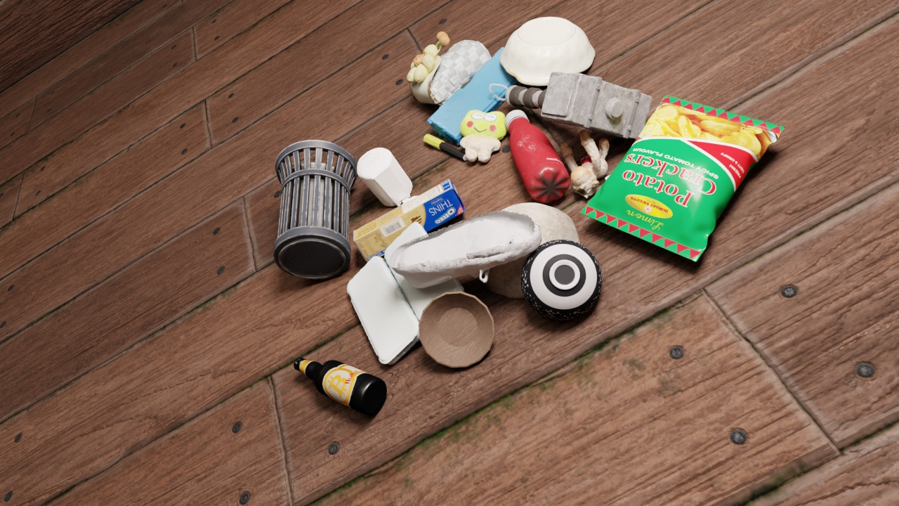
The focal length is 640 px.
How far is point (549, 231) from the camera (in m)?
1.002
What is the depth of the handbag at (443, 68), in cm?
136.8
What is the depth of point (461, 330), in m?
0.980
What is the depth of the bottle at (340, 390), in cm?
104.4
